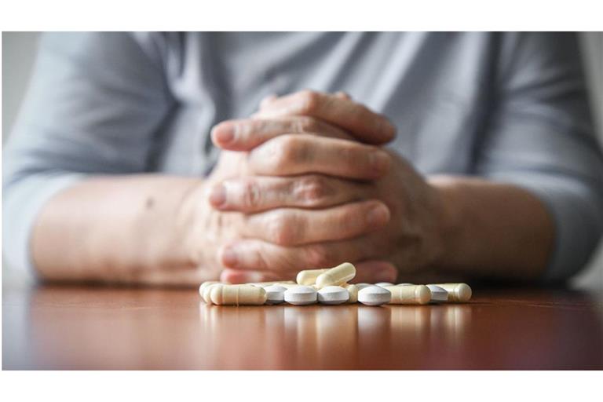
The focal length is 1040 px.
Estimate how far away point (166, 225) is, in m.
0.527
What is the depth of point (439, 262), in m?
0.523
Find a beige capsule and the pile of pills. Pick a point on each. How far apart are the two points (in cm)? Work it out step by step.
Beige capsule: pixel (238, 295), depth ≈ 39.5 cm
Pile of pills: pixel (330, 290), depth ≈ 39.9 cm
Gap in the image plane ≈ 3.5 cm
Depth gap = 39.9 - 39.5 = 0.4 cm
Distance = sqrt(gap in the image plane^2 + depth gap^2) = sqrt(3.5^2 + 0.4^2) = 3.5 cm
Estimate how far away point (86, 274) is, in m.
0.550
